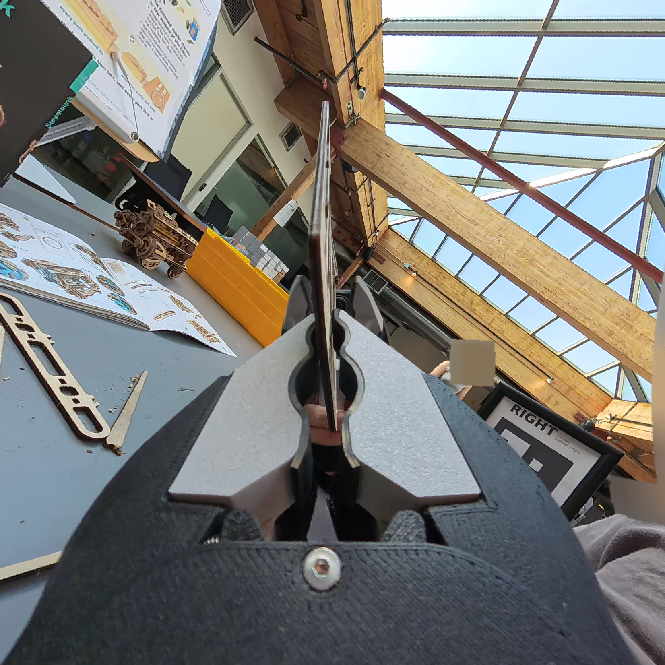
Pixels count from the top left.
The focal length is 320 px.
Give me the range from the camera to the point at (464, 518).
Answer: I'd estimate 5.9 cm.
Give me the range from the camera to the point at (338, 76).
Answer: I'd estimate 412.9 cm.
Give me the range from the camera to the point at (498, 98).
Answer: I'd estimate 490.2 cm.
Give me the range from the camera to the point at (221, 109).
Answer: I'd estimate 473.8 cm.
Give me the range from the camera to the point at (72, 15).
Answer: I'd estimate 39.2 cm.
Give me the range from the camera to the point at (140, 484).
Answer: I'd estimate 6.5 cm.
